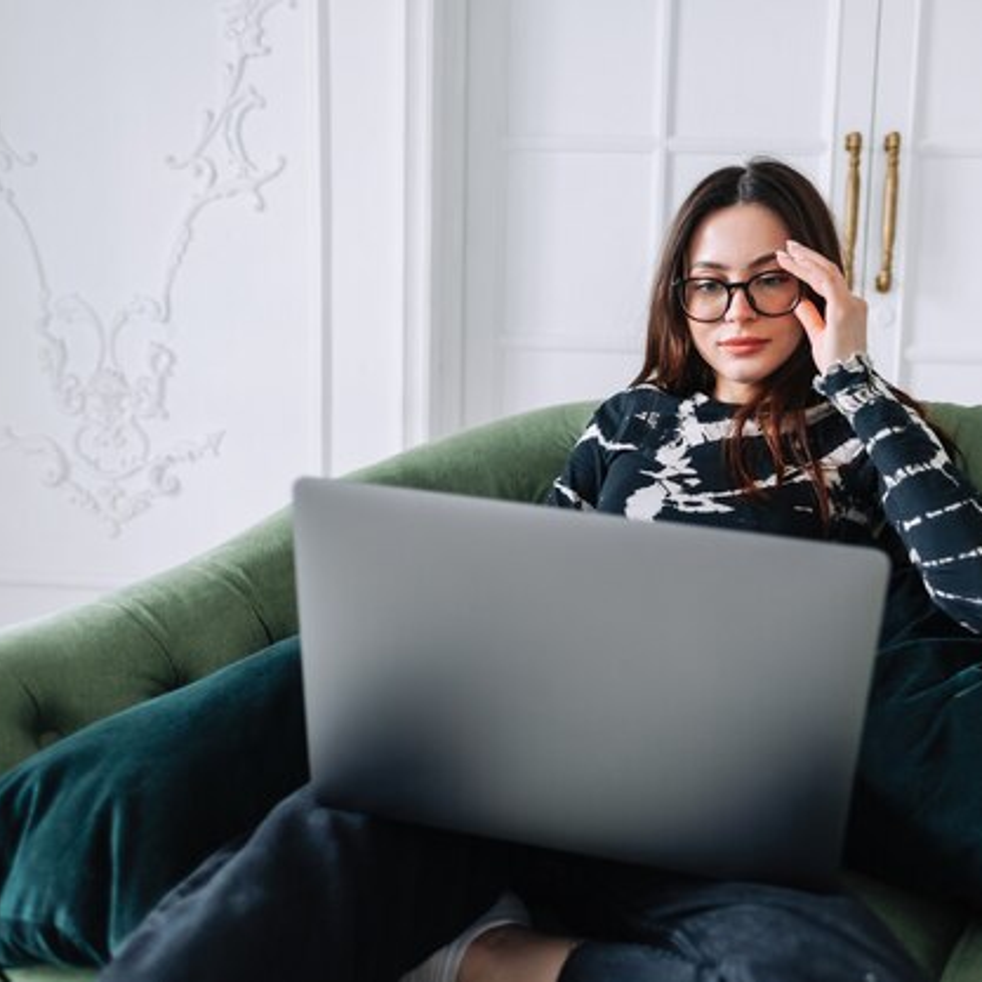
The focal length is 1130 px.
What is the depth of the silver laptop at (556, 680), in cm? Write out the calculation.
Edge pixels: (297, 635), (867, 710)
True size ≈ 34.4 cm
Apparent size = √((867 - 297)² + (710 - 635)²) = 575 px
Depth = focal length · true size / apparent size = 1130 · 34.4 / 575 = 67.6 cm
